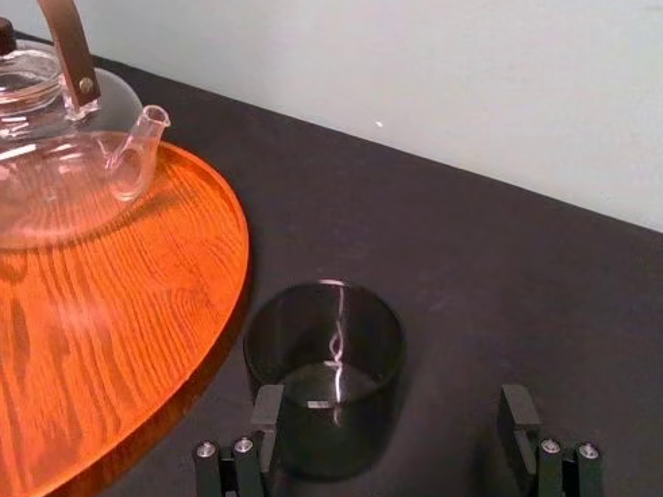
Can you tell if the surface at (x=292, y=296) is closer to the camera than the surface at (x=485, y=170)?
Answer: Yes
How far is the surface at (x=601, y=204) beyond the surface at (x=405, y=469) as seen from the camera? (in centimetres) Answer in a sentence.
Answer: The additional distance from the camera to the surface at (x=601, y=204), beyond the surface at (x=405, y=469), is 15.2 centimetres.
Depth reading at the surface at (x=332, y=435)? (in centimetres) Answer in a sentence.
Answer: The surface at (x=332, y=435) lies at roughly 21.0 centimetres from the camera.
